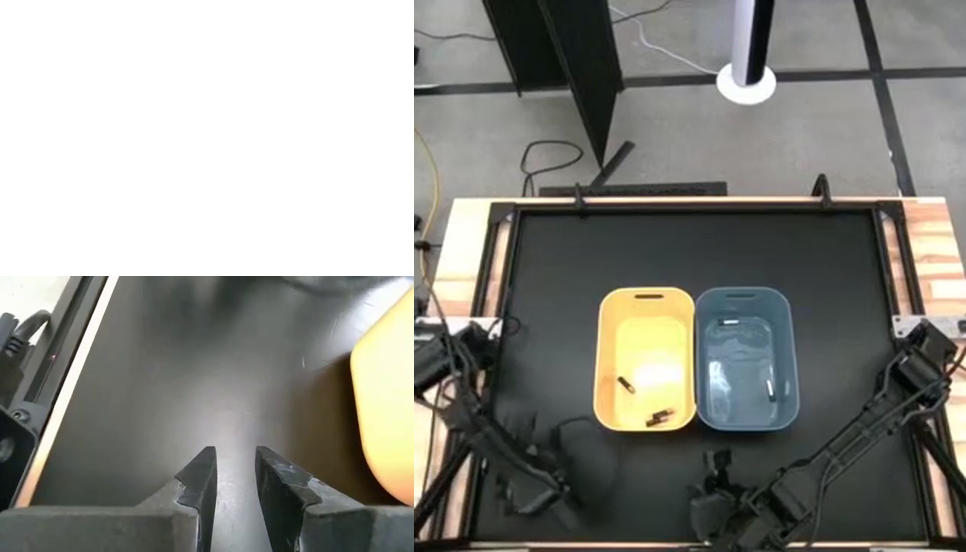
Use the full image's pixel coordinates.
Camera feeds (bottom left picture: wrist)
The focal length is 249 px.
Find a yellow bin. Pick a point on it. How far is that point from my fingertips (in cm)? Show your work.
Where the fingertips would meet: pixel (234, 457), depth ≈ 10.9 cm
Yellow bin: pixel (407, 406), depth ≈ 16.0 cm
Forward = object depth - fingertip depth = 16.0 - 10.9 = 5.1 cm
Right of the fingertips ≈ 11.8 cm
Down from the fingertips ≈ -2.4 cm
Total distance = √(forward² + right² + down²) = √(5.1² + 11.8² + (-2.4)²) = 13.1 cm
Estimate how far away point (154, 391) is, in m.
0.17
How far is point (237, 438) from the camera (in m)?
0.17
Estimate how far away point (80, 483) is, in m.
0.13
